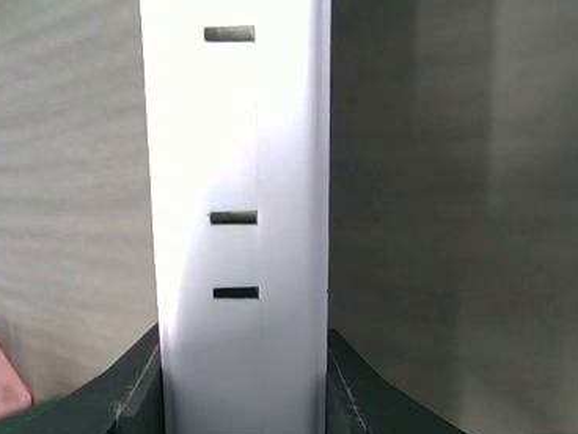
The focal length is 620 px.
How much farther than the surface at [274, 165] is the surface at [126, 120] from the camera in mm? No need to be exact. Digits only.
123
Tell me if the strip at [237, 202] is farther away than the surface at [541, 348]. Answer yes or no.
no
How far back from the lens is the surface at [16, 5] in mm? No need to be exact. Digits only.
272
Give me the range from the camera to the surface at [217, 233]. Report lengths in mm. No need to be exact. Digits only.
105
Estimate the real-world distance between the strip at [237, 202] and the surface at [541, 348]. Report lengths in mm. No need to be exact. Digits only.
77
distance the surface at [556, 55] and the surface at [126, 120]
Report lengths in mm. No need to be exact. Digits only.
152
